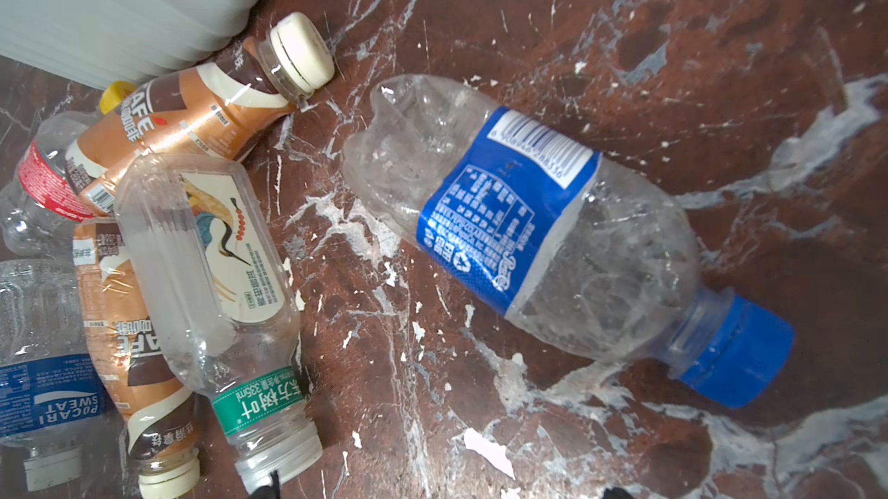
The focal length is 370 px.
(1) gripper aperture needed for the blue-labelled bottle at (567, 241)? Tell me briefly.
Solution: It's about 6.1 cm across.
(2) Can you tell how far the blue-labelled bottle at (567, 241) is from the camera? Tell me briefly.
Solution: Roughly 12.4 cm from the viewpoint.
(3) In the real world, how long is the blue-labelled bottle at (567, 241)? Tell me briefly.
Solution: It's about 15.0 cm long.
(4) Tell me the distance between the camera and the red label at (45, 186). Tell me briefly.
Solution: 24.3 cm, roughly.
